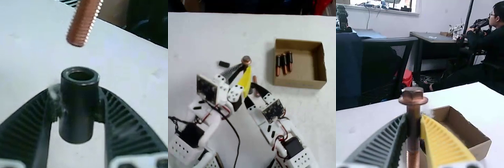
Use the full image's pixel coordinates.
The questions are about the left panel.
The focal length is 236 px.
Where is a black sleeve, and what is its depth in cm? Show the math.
Position in the image: (80, 115)
Endpoints: (78, 143), (80, 67)
Apparent size = sqrt((80 - 78)**2 + (143 - 67)**2) = 76 px
Actual size ~ 4.1 cm
Depth = focal length * actual size / apparent size = 236 * 4.1 / 76 = 12.7 cm
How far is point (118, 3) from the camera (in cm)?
130.0
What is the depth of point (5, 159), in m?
0.081
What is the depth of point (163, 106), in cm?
30.5
